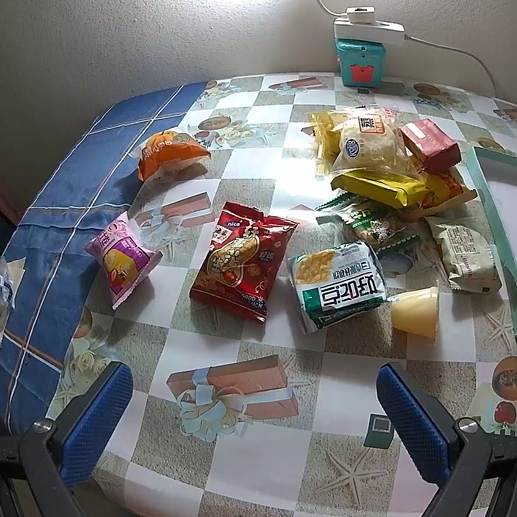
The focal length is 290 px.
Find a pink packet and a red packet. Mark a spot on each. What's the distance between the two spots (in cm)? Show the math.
Pink packet: at (127, 262), depth ~ 24.9 cm
Red packet: at (237, 273), depth ~ 23.0 cm
Gap in the image plane ~ 10.3 cm
Depth gap = 24.9 - 23.0 = 1.9 cm
Total distance = sqrt(gap in the image plane**2 + depth gap**2) = sqrt(10.3**2 + 1.9**2) = 10.5 cm
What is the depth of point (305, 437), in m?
0.182
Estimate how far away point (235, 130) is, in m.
0.378
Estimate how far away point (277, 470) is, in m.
0.173
